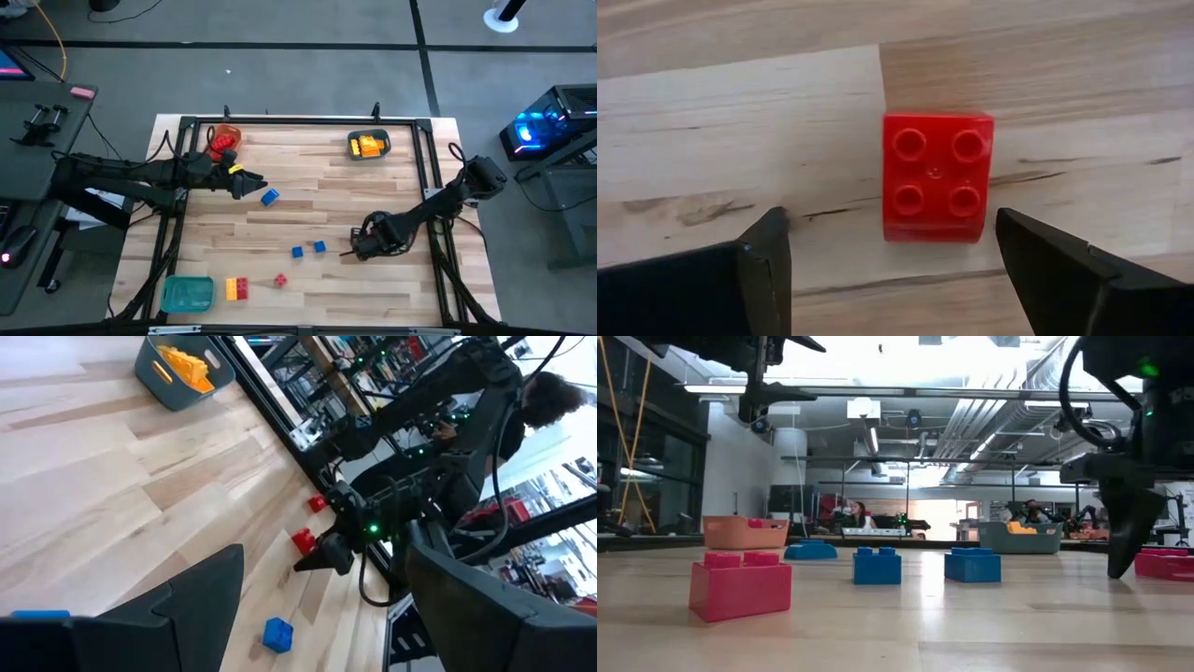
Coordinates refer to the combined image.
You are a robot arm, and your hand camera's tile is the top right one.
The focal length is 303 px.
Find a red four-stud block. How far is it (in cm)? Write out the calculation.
Location: (935, 175)
Endpoints: (883, 177), (989, 178)
Apparent size = √((989 − 883)² + (178 − 177)²) = 106 px
Real size ≈ 3.2 cm
Depth = focal length × real size / apparent size = 303 × 3.2 / 106 = 9.1 cm
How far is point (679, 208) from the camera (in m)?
0.12
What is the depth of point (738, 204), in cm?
11.6
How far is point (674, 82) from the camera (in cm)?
10.4
